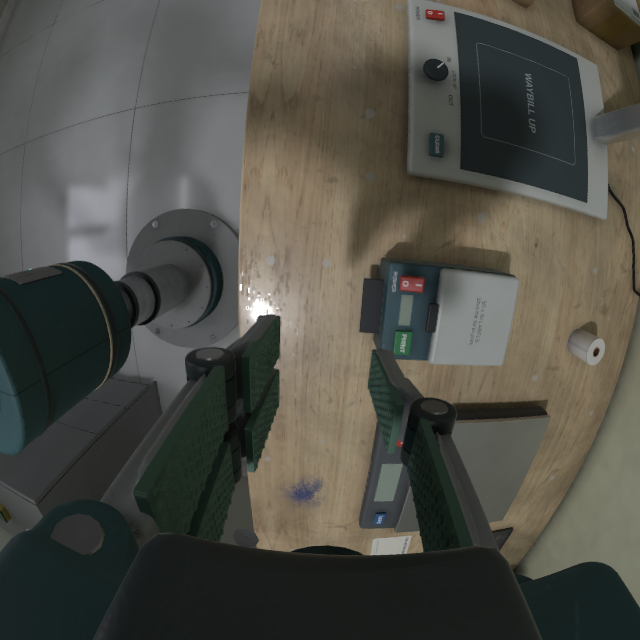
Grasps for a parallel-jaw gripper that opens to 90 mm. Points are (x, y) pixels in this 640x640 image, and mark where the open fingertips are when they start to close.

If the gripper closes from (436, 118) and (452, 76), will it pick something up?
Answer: No

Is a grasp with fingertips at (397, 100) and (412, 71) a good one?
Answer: No

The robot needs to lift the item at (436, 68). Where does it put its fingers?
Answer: [[414, 62], [450, 85]]

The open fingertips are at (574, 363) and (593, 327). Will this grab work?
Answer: Yes

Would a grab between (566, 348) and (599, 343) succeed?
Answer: Yes

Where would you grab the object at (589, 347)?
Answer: [[575, 363], [592, 326]]

